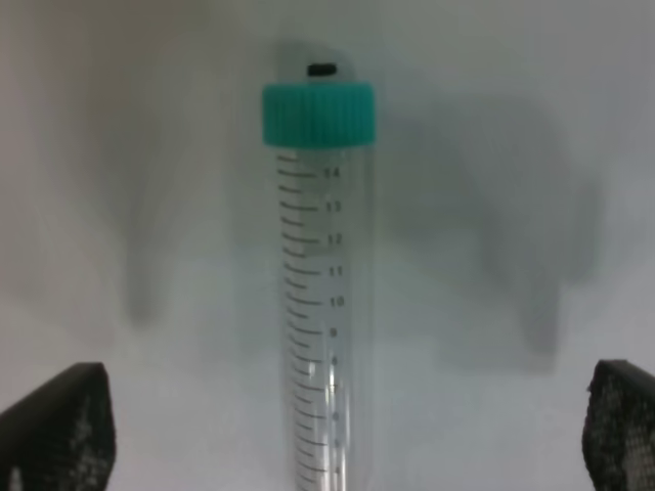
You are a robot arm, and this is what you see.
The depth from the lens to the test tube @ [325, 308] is 12.5 centimeters.
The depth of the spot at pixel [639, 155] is 13.0 centimeters.
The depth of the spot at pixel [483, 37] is 12.4 centimeters.
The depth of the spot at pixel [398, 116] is 12.8 centimeters.
